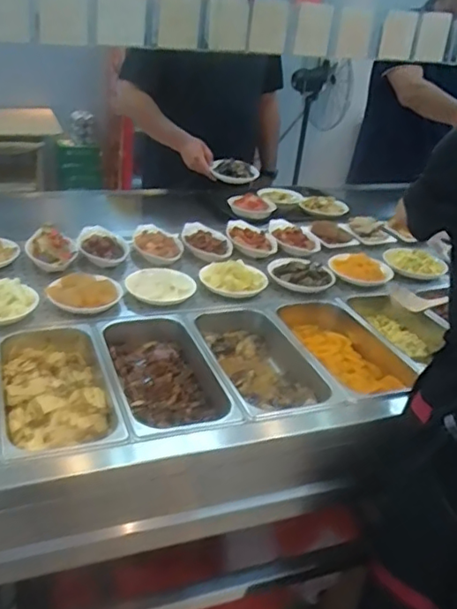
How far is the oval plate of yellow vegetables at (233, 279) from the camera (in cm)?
125.5
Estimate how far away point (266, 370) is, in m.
1.01
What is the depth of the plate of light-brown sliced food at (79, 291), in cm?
115.7
